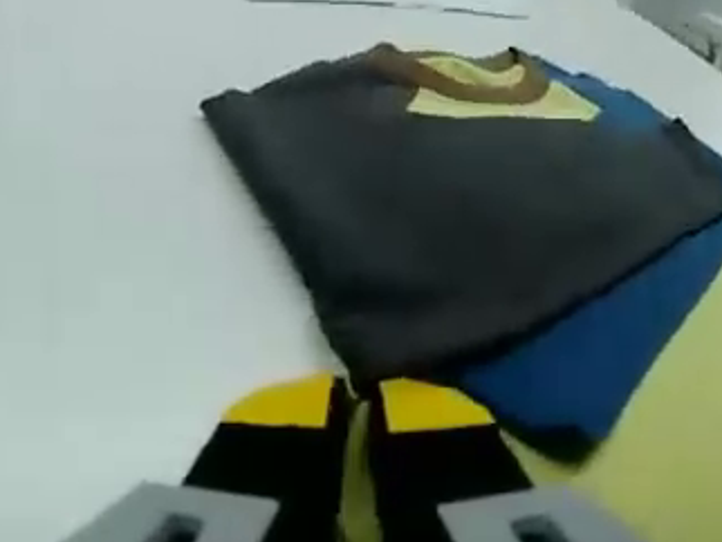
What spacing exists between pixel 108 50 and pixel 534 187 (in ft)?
0.820

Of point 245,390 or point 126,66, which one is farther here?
point 126,66

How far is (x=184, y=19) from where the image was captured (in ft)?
0.897

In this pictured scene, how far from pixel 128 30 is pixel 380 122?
7.18 inches

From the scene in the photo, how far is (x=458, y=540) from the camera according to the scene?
0.060 meters

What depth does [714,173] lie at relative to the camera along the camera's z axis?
0.262 metres

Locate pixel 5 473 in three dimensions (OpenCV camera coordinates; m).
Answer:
(-0.093, 0.061, 0.093)

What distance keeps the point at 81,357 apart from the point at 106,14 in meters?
0.264

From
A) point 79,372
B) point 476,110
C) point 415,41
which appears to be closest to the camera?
point 79,372

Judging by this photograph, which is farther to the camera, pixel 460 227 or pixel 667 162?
pixel 667 162

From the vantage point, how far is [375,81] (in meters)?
0.245

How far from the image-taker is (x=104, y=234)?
15.2 cm

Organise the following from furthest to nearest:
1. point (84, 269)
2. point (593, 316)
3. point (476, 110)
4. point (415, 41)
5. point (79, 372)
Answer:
point (415, 41) → point (476, 110) → point (593, 316) → point (84, 269) → point (79, 372)

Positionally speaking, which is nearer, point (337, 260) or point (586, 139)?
point (337, 260)

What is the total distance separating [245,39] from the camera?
26.7 cm

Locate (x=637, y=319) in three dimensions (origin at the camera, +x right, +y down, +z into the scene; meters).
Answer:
(0.114, 0.025, 0.172)

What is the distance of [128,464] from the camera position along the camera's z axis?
0.352 feet

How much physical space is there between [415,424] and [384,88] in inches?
7.71

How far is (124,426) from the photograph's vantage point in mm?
114

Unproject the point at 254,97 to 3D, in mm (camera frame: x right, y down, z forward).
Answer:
(-51, -82, 211)

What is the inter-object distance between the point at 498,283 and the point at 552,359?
3.3 centimetres

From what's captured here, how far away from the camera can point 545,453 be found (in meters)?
0.130

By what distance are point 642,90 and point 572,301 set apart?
324 millimetres
